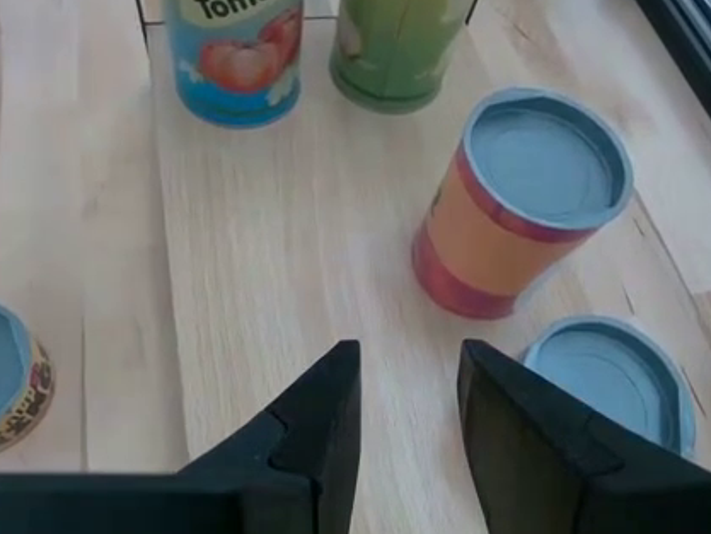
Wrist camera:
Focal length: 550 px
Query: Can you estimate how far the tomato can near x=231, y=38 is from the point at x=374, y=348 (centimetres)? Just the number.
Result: 15.3
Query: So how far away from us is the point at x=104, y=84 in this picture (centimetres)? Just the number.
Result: 34.9
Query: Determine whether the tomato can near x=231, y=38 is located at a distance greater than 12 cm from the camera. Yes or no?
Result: yes
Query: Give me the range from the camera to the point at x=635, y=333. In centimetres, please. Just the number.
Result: 20.0
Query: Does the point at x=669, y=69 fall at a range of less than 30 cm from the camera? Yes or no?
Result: no
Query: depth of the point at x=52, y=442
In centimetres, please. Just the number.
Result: 25.0
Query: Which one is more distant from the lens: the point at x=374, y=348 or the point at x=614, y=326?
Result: point at x=374, y=348
